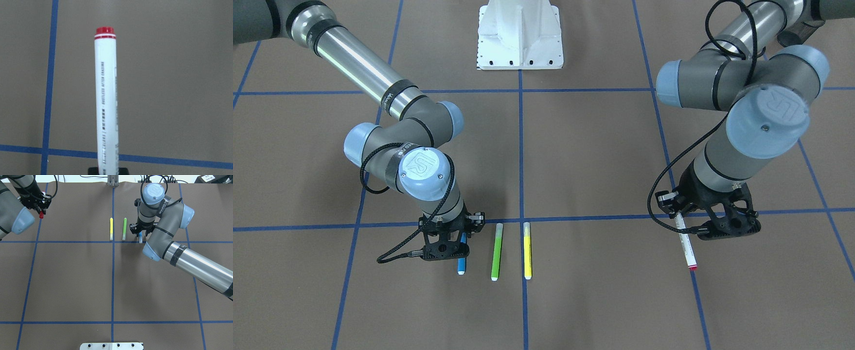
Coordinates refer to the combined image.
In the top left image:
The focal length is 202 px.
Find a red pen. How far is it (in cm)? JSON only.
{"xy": [105, 96], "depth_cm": 12.6}
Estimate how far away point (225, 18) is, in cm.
32.5
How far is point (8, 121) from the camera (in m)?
0.333
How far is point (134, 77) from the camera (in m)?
0.329
